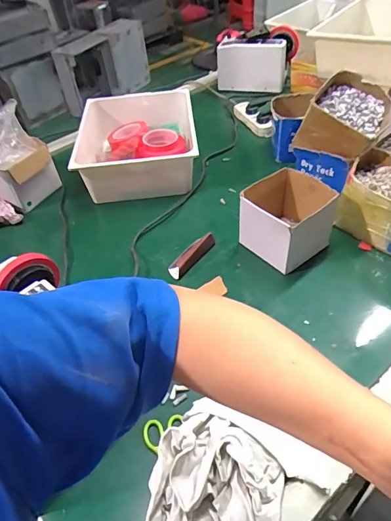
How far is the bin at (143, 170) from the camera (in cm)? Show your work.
Edges: (71, 152), (199, 152)
True span ~ 32.3 cm
Span in pixels = 199 - 71 = 128 px
Focal length ~ 400 px
Distance = focal length * true span / span in pixels = 400 * 32.3 / 128 = 100.9 cm
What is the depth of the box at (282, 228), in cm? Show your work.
Edges: (285, 167), (285, 275)
True span ~ 20.8 cm
Span in pixels = 275 - 167 = 108 px
Distance = focal length * true span / span in pixels = 400 * 20.8 / 108 = 77.0 cm
